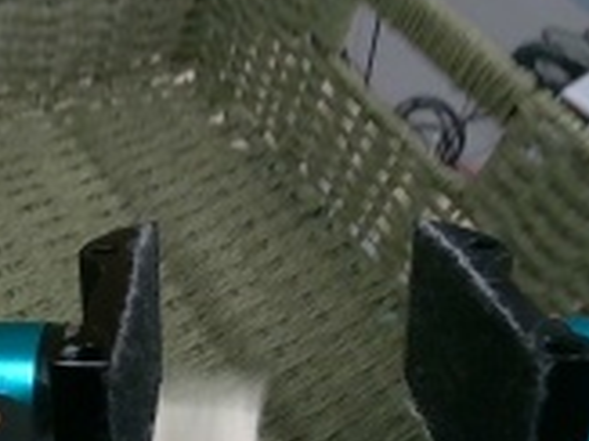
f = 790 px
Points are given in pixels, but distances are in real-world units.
The point at (323, 352) lies at a distance from the point at (381, 9) of about 5.1 inches.
The depth of the point at (175, 59) is 15.6 inches.
The segment joining the point at (175, 59) and the point at (110, 131) has a length of 2.4 inches.
From where the picture was taken, the point at (110, 131) is about 14.0 inches away.
Along the camera's viewing axis, the point at (543, 298) is 10.6 inches out.
The distance from the point at (496, 211) to the point at (543, 298) is 1.3 inches.
The estimated depth of the point at (323, 352) from the camera is 12.0 inches.
The point at (587, 175) sits 9.7 inches from the camera.
